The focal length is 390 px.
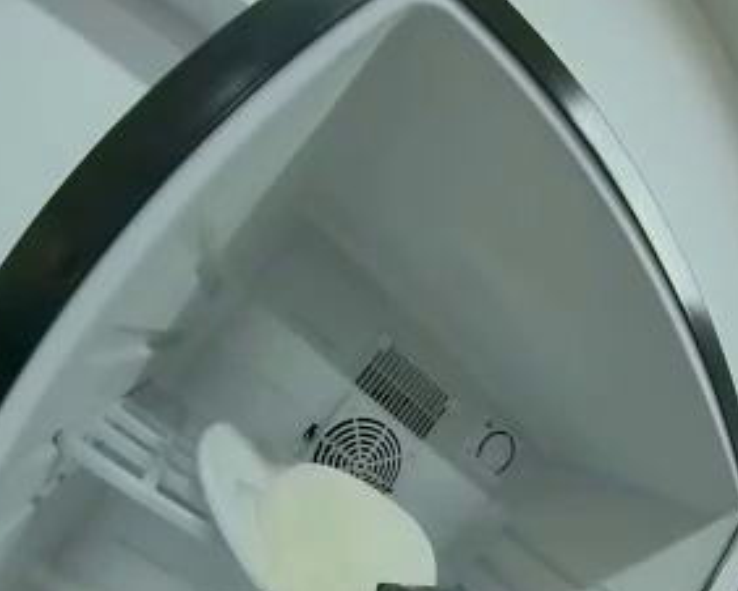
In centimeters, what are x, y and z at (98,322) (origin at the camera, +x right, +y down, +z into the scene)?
(-7.2, 0.4, 9.3)

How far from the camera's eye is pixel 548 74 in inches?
5.59

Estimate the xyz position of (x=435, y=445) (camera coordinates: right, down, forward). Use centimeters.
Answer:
(6.5, 13.8, 34.9)

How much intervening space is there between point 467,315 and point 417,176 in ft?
0.396

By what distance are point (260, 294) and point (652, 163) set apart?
103.8cm

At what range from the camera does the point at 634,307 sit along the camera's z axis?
17.4 centimetres

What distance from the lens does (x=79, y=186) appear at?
0.288 ft

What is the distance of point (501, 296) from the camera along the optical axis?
0.243 meters

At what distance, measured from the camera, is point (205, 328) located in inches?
11.33

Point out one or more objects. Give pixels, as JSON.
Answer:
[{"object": "plate", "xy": [323, 550]}]

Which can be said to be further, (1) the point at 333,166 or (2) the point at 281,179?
(1) the point at 333,166

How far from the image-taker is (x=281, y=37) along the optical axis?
10.8 cm

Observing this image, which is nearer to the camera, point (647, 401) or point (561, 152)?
point (561, 152)

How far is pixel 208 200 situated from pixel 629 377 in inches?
9.23

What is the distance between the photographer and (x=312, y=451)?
0.304 meters

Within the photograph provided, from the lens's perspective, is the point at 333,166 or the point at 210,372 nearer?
the point at 333,166

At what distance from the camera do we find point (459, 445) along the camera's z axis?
14.07 inches

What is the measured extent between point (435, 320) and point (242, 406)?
173 millimetres
